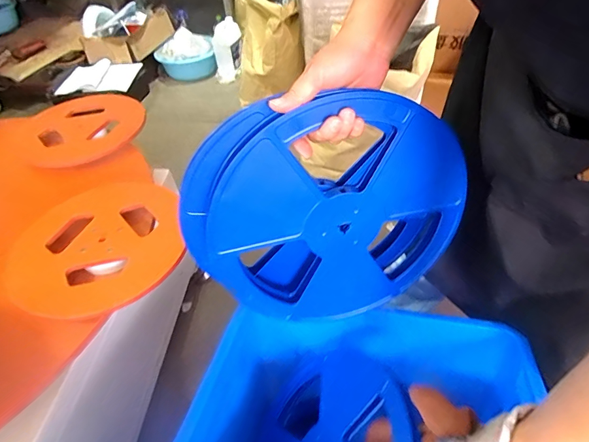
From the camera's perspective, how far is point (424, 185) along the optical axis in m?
0.461

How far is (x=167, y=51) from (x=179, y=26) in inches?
12.38

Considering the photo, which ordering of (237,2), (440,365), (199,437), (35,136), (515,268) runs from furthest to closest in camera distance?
(237,2), (35,136), (440,365), (199,437), (515,268)

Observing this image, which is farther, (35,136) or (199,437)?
(35,136)

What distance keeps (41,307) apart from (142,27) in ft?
6.891

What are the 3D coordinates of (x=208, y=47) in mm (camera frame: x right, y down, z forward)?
(-488, -990, 2191)

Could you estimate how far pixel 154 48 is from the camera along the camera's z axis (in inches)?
86.99

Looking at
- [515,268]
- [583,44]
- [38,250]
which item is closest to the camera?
[583,44]

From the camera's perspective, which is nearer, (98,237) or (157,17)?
(98,237)

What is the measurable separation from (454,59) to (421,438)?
1642mm

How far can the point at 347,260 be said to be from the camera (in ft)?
1.652

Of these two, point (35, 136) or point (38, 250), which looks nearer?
point (38, 250)

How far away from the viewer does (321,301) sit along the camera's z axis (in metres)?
0.535

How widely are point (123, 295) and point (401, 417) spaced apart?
16.35 inches

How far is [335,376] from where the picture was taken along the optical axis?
2.254 ft

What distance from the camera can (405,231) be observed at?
534 mm

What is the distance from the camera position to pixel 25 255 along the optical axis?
61.3cm

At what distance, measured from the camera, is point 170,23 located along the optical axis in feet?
7.581

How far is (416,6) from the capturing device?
363mm

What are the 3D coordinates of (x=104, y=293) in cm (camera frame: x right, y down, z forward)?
(-26.7, 10.2, 54.7)

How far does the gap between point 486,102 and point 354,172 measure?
6.44 inches

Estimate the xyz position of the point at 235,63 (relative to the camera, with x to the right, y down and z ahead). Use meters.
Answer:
(-0.334, -0.895, 2.172)

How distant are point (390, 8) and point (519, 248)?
314mm
